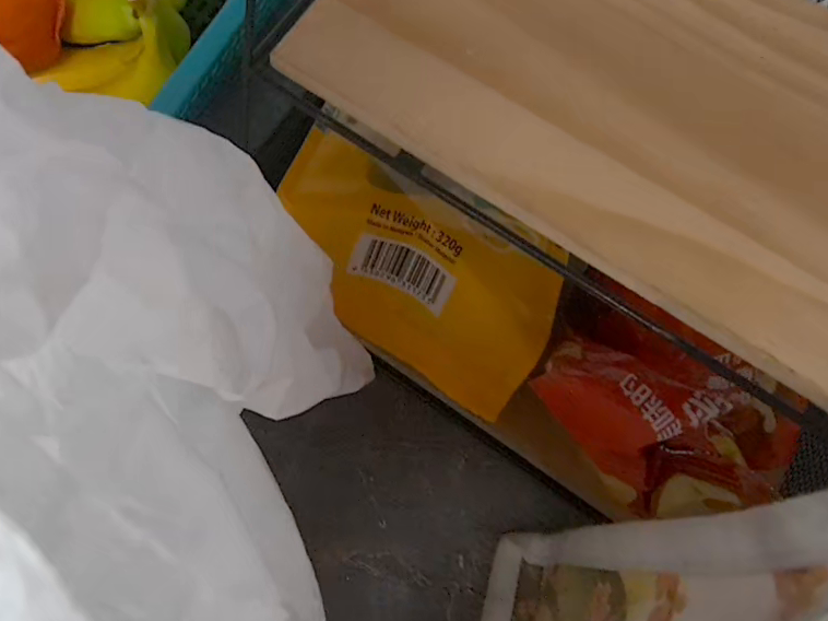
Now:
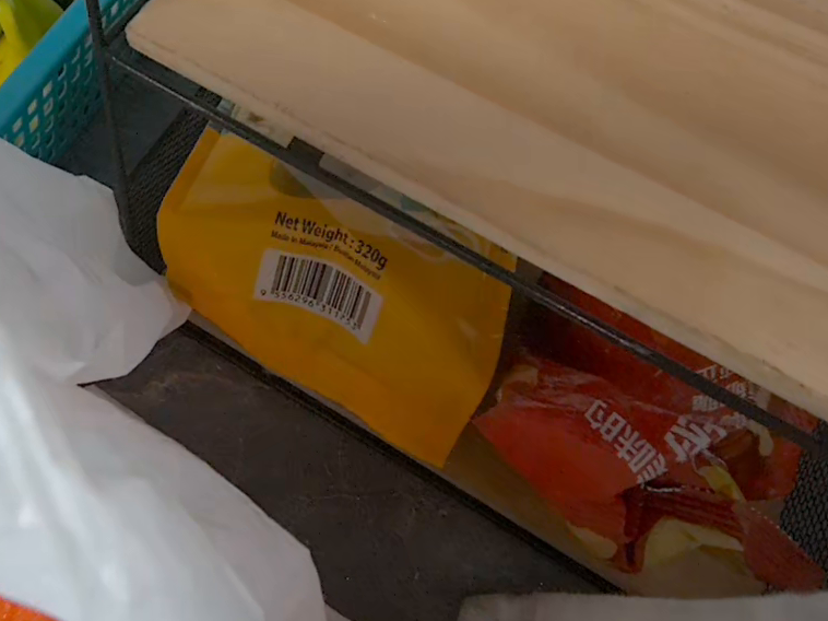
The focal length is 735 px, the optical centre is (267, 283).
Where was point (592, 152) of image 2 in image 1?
[641, 176]
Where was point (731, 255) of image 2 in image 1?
[746, 266]
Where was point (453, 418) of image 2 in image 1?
[507, 382]
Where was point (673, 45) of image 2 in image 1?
[715, 89]
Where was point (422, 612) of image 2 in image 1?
[465, 543]
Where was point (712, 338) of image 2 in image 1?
[725, 330]
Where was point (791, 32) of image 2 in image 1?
[817, 82]
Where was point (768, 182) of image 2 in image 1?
[783, 208]
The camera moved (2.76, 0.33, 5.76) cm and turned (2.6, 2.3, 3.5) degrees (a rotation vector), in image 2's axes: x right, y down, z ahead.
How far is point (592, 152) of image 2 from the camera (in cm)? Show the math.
In image 1: (641, 176)
Lens distortion: small, but non-square pixels can throw off triangulation
Estimated depth ≈ 20.3 cm
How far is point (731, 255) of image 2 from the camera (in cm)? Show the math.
In image 1: (746, 266)
Lens distortion: small
With the camera's turn undone = (746, 266) rotated by (-2.6, -2.3, -3.5) degrees = (704, 272)
Parallax in x = 704 − 731 = -27 px
Pixels from centre = 704 − 267 = 437 px
Depth = (focal length × move right − pixels from centre × move ahead) / parallax = (735 × 2.76 − 437 × 5.76) / (-27) = (2028.6 − 2517.12) / (-27) = -488.52 / (-27) = 18.1 cm
